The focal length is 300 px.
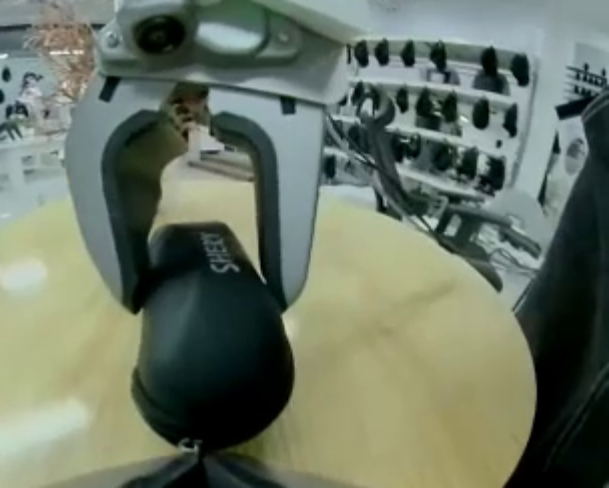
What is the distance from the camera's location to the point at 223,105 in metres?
0.114

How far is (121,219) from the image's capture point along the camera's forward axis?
0.112 meters

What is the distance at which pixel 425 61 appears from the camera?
2645mm

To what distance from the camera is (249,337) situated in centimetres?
9.9

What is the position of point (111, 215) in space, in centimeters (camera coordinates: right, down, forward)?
(-7.8, -1.5, 10.8)

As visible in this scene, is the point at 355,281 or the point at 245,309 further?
the point at 355,281

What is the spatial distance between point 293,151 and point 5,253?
0.288 m

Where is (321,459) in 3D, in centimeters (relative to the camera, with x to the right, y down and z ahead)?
(1.3, 9.3, 11.7)

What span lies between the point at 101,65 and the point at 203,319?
0.353 ft

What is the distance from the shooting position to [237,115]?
116 millimetres

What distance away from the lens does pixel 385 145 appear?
1317 millimetres

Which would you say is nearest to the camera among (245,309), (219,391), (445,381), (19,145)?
(219,391)

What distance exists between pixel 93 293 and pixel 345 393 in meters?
0.182

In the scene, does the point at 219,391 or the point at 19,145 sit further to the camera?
the point at 19,145

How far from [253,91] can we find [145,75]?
0.042 m

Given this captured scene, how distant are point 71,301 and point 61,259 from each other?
3.00 inches

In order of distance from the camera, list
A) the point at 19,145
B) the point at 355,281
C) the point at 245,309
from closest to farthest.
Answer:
the point at 245,309
the point at 355,281
the point at 19,145

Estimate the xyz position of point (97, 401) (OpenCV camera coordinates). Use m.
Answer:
(-0.092, 0.072, 0.103)

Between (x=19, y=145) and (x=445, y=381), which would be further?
(x=19, y=145)

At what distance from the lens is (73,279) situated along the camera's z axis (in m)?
0.186

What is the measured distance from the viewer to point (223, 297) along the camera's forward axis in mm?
109

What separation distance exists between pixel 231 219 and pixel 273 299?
1.036 ft

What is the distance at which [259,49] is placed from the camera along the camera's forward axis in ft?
0.334
